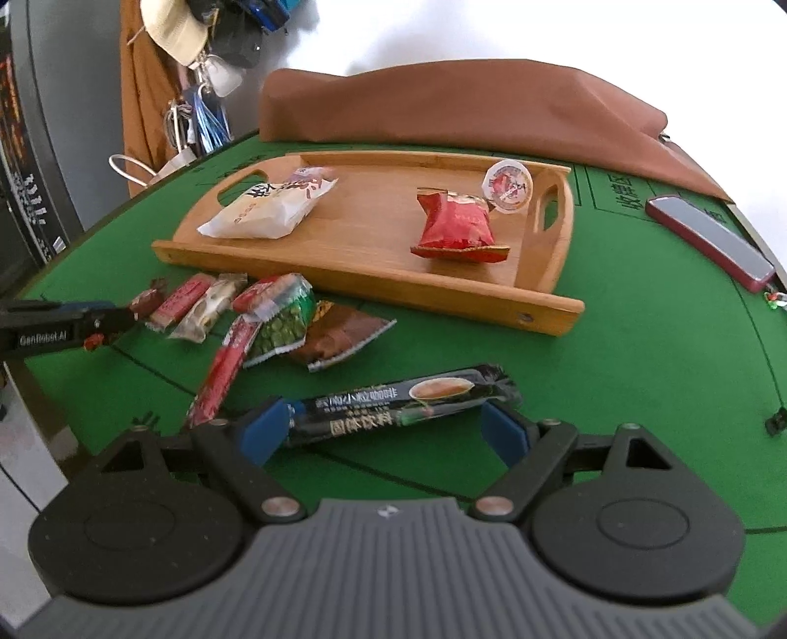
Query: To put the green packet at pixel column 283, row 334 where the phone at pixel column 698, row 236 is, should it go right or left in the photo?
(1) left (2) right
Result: (2)
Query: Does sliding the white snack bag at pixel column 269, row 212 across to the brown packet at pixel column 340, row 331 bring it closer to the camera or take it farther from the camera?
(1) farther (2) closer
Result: (2)
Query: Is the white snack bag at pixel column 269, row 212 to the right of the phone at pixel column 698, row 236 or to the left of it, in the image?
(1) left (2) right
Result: (1)
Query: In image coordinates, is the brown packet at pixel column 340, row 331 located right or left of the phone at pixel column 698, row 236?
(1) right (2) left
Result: (2)
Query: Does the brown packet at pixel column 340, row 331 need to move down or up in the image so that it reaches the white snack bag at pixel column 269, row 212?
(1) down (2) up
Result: (2)
